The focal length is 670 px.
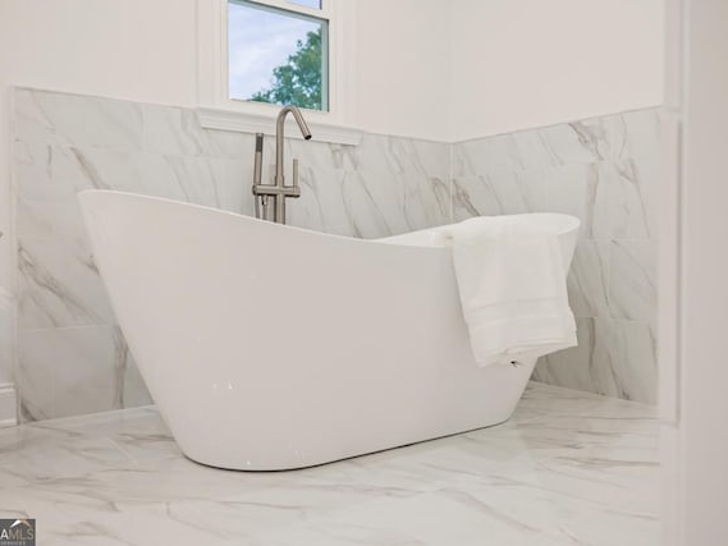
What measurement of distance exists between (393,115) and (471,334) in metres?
1.61

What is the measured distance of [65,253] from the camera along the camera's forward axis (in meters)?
2.32

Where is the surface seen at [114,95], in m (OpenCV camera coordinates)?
(-0.89, -0.63, 2.40)

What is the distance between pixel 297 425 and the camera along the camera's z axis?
170 cm

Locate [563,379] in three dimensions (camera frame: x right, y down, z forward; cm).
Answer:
(84, 45, 285)

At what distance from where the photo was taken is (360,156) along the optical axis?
3.04 metres

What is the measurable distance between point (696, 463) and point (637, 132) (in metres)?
2.38

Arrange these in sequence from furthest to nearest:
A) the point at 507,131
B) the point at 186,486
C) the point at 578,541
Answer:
1. the point at 507,131
2. the point at 186,486
3. the point at 578,541

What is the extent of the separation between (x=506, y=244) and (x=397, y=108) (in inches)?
60.5

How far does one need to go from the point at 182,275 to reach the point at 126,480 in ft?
1.81

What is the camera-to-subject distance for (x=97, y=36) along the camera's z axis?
237cm

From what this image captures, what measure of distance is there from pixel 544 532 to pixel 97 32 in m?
2.15

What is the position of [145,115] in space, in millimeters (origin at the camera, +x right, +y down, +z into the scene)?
(-799, -575, 2464)

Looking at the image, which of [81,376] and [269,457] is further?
[81,376]

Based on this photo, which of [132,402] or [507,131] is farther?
[507,131]

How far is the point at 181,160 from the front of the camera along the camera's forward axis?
8.35 feet

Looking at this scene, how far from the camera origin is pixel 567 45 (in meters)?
2.81

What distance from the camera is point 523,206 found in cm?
299

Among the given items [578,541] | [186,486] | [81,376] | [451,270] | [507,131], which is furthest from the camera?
[507,131]

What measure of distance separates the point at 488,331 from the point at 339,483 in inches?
22.5

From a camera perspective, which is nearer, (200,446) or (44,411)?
(200,446)

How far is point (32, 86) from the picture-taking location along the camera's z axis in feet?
7.38

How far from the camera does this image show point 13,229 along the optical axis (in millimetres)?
2229
